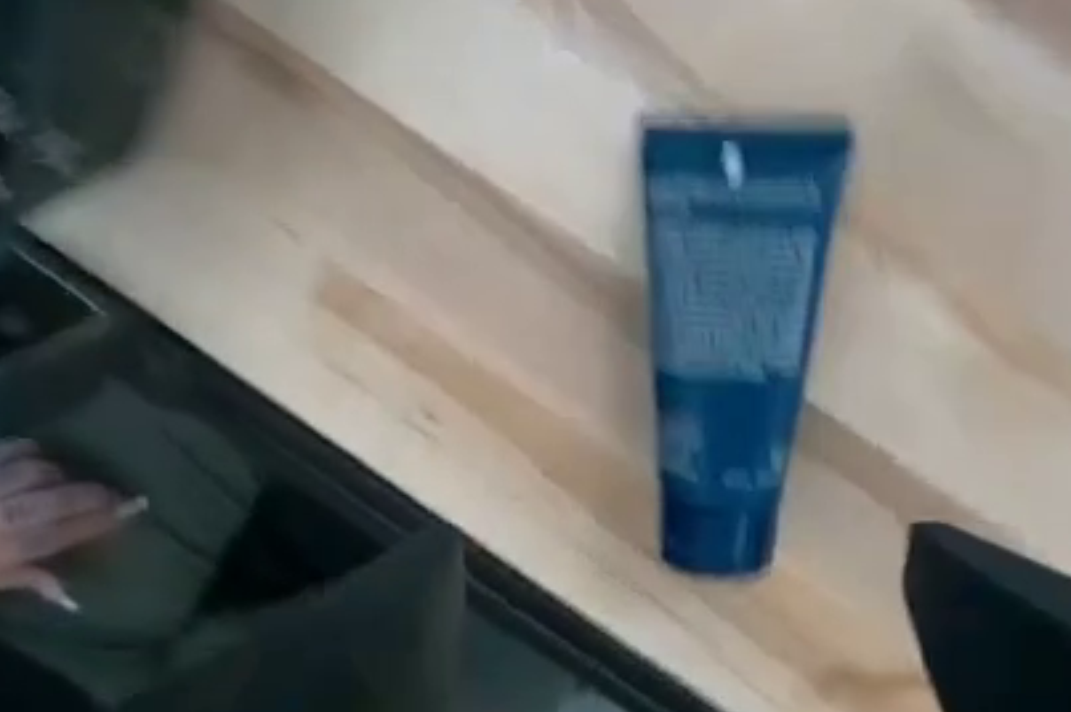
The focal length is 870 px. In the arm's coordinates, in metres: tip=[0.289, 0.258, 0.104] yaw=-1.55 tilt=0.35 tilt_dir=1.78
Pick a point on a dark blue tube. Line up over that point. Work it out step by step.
Dark blue tube: pixel (740, 301)
Spot straight below the gripper: (811, 328)
Gap right in the picture ≈ -0.016 m
Gap up in the picture ≈ 0.004 m
Picture right, in the arm's axes = (cos(yaw), sin(yaw)) = (cos(-1.55), sin(-1.55)) = (0.021, -1.000)
Picture up, in the arm's axes = (-sin(yaw), cos(yaw)) = (1.000, 0.021)
Move = gap right * picture right + gap up * picture up = -0.016 * (0.021, -1.000) + 0.004 * (1.000, 0.021) = (0.004, 0.016) m
Target = tip + move = (0.289, 0.258) + (0.004, 0.016) = (0.293, 0.274) m
Distance to move = sqrt(0.004^2 + 0.016^2) = 0.016 m
Already lined up (within 0.02 m)? 0.016 < 0.02, so yes
